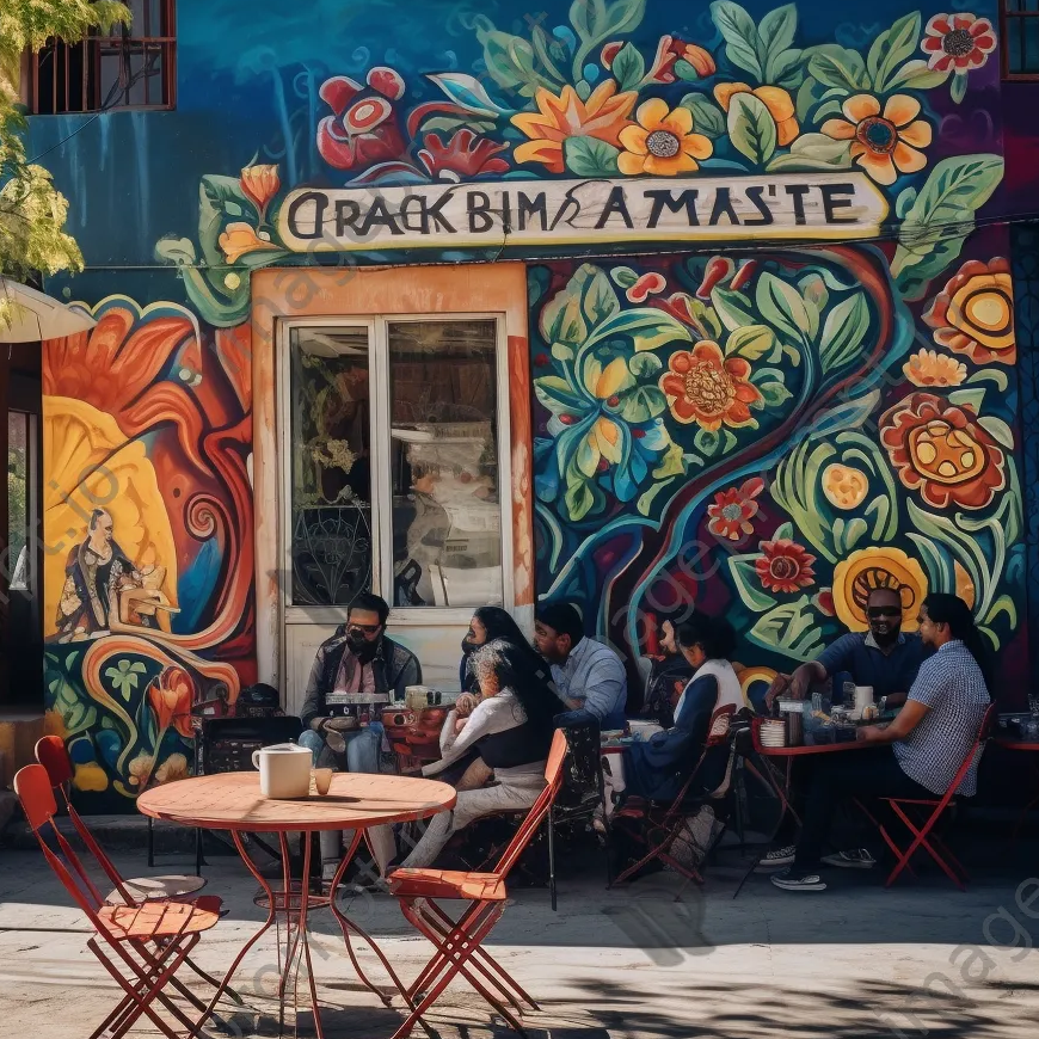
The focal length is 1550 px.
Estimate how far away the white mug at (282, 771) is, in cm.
558.6
